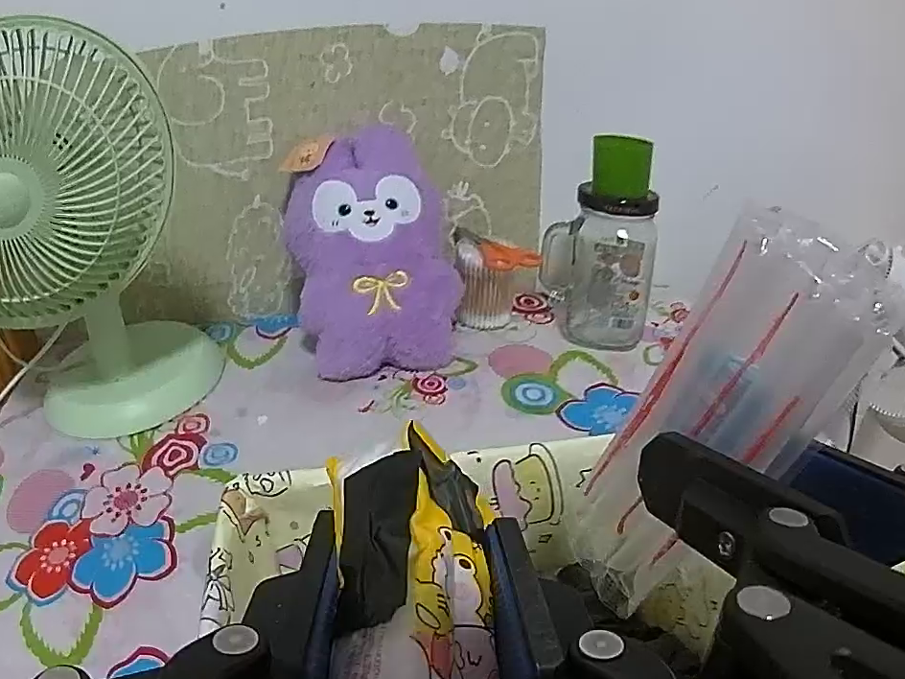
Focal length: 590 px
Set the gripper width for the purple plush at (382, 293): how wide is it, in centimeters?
12.2

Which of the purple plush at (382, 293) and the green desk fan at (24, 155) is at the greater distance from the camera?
purple plush

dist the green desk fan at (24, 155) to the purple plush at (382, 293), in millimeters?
286

